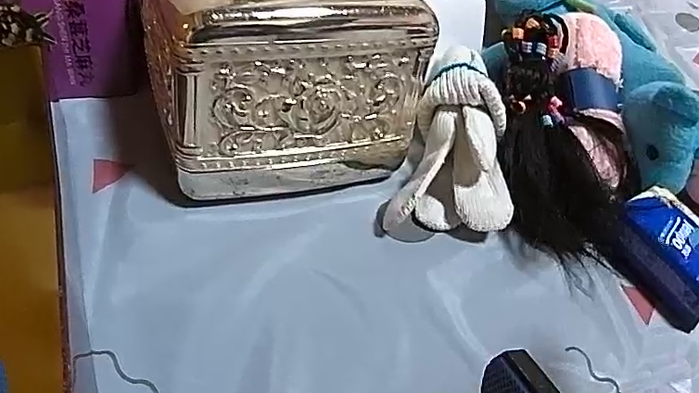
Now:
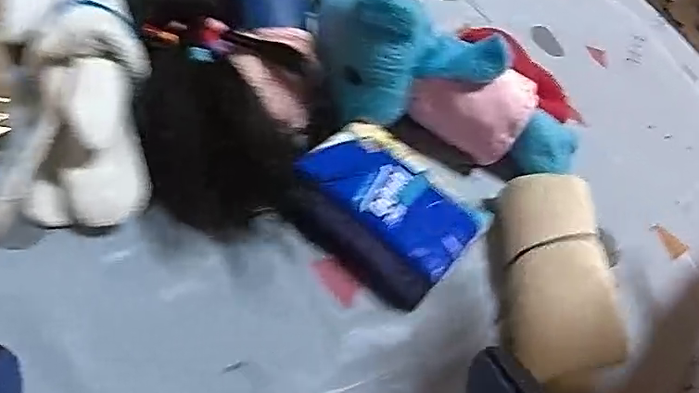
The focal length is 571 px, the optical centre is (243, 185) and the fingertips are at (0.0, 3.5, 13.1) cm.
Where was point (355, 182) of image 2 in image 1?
[660, 224]
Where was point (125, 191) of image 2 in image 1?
[501, 208]
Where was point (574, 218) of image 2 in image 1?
out of view
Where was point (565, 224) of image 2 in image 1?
out of view
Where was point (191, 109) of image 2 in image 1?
[543, 159]
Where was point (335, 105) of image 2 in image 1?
[637, 173]
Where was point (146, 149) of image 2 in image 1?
[509, 183]
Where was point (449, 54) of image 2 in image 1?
out of view
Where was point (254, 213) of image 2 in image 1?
[582, 243]
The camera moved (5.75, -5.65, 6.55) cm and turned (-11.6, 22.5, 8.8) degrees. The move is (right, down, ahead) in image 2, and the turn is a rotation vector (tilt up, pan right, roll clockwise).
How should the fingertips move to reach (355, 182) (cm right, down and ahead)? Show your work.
Same point in image 1: (660, 224)
Lens distortion: large, but it has little effect on this depth
Without the rotation = (660, 224) rotated by (11.6, -22.5, -8.8) degrees = (378, 71)
Shift in y = 71 - 182 = -111 px
Pixels from centre = 71 - 185 = -114 px
Depth = (focal length * move down - pixels from centre * move ahead) / shift = (571 * (-5.65) - (-114) * 6.55) / (-111) = (-3226.15 - (-746.7)) / (-111) = -2479.45 / (-111) = 22.3 cm
Right of the camera = (x - centre x) * depth / focal length = (355 - 243) * 22.3 / 571 = 4.4 cm
Down from the camera = (y - centre y) * depth / focal length = (182 - 185) * 22.3 / 571 = -0.1 cm
Offset = (right, down, depth) - fingertips = (4.4, -0.1, 22.3) - (0.0, 3.5, 13.1) = (4.4, -3.6, 9.2) cm
Would the fingertips close on that exact spot? no
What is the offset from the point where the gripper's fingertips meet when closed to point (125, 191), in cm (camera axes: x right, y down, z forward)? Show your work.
Same point in image 1: (501, 208)
Lens distortion: too large to triangulate
Depth ~ 21.2 cm
Right of the camera = (x - centre x) * depth / focal length = (125 - 243) * 21.2 / 571 = -4.4 cm
Down from the camera = (y - centre y) * depth / focal length = (191 - 185) * 21.2 / 571 = 0.2 cm
Offset = (right, down, depth) - fingertips = (-4.4, 0.2, 21.2) - (0.0, 3.5, 13.1) = (-4.4, -3.3, 8.1) cm
Would the fingertips close on that exact spot? no
